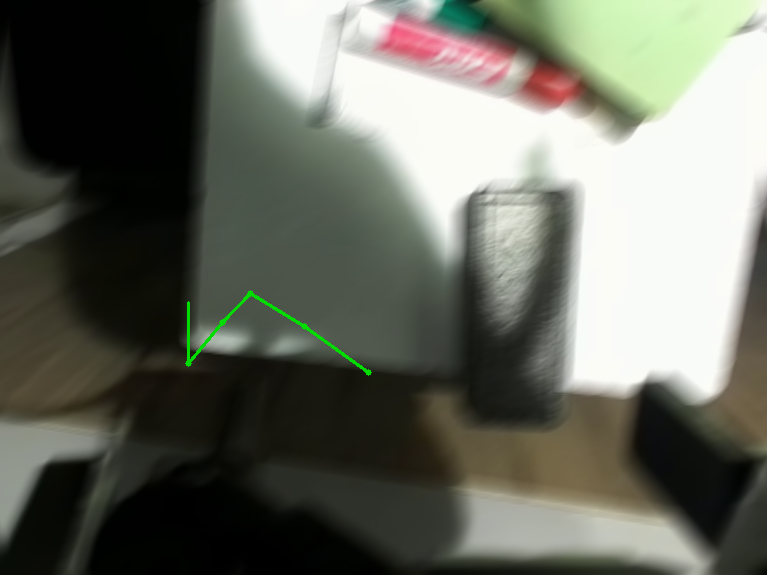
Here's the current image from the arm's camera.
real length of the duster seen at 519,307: 5.0 inches
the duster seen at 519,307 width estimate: 2.2 inches
